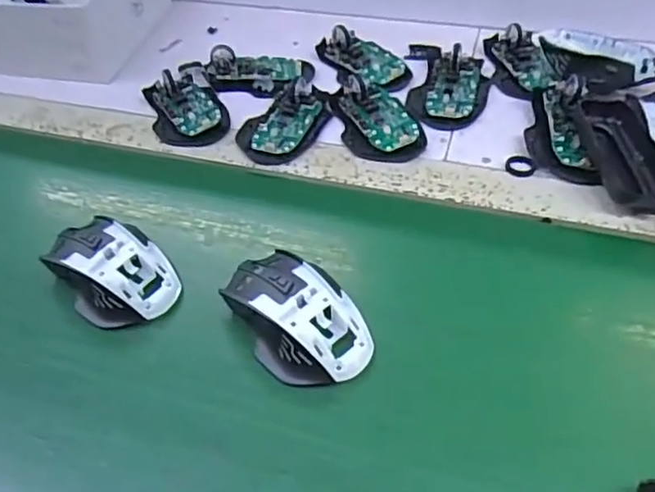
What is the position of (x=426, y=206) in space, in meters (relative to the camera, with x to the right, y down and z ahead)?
(0.082, -0.033, 0.498)

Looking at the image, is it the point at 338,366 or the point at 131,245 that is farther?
the point at 131,245

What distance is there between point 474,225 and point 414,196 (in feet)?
0.189

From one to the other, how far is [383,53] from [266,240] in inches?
11.09

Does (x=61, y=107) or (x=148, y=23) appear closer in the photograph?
(x=61, y=107)

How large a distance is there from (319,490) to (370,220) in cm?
22.1

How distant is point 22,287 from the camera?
0.443m

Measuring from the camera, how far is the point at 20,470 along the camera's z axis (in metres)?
0.355

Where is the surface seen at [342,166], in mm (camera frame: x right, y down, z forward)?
(13, -72, 537)

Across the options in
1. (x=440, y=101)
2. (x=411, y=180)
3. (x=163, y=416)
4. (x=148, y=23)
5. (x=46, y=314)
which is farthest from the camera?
(x=148, y=23)

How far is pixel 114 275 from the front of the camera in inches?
16.65

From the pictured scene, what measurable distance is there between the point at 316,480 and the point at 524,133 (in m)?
0.360

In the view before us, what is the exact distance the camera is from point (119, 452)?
0.368 meters

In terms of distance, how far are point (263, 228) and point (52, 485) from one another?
0.784ft

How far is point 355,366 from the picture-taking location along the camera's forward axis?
392 mm

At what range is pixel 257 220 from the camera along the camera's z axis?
1.622 feet

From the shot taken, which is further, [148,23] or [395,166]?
[148,23]

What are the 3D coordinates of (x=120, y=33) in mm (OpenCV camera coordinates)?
(-233, -239, 657)

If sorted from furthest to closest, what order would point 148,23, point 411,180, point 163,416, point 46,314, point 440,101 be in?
1. point 148,23
2. point 440,101
3. point 411,180
4. point 46,314
5. point 163,416

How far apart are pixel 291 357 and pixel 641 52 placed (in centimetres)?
46.7

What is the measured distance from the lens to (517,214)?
19.39 inches

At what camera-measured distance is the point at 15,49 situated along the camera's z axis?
2.088ft

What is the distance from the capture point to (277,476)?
1.149ft
